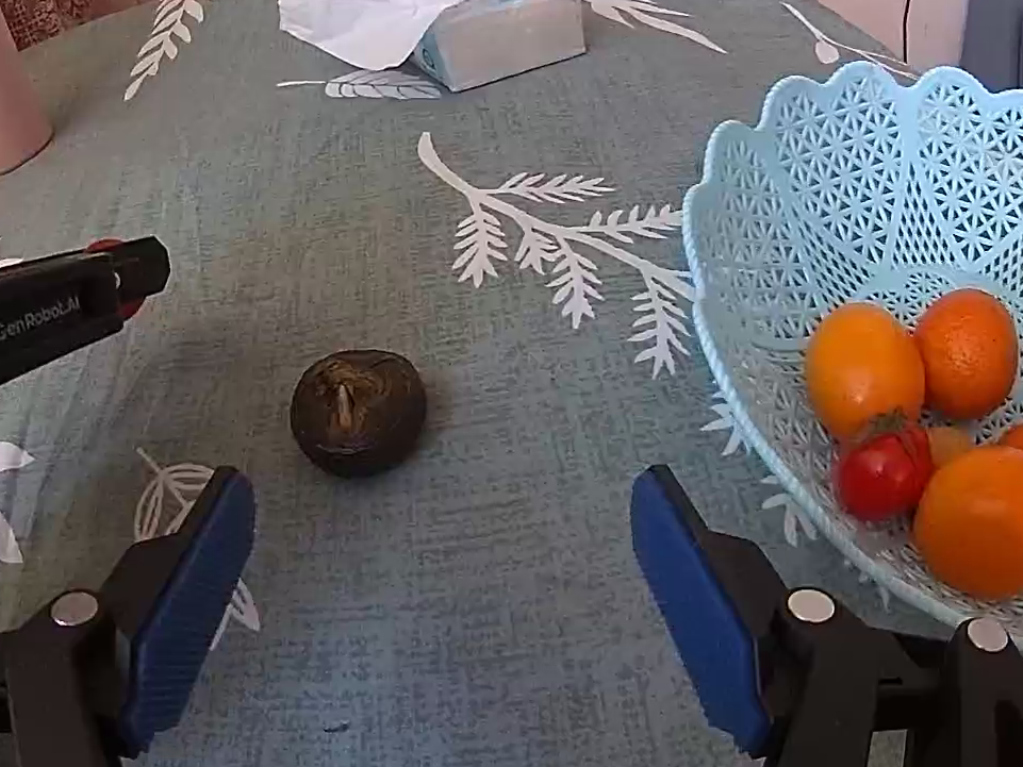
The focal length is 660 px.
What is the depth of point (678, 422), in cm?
18.1
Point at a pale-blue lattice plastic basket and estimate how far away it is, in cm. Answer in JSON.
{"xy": [935, 167], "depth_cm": 19.7}
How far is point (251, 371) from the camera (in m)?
0.22
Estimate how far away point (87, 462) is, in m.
0.20
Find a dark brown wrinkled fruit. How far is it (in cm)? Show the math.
Position in the image: (360, 414)
Edge pixels: (289, 413), (427, 413)
Span in pixels = 427 − 289 = 138 px
Actual span ≈ 4.0 cm
Depth = focal length × actual span / span in pixels = 660 × 4.0 / 138 = 19.1 cm
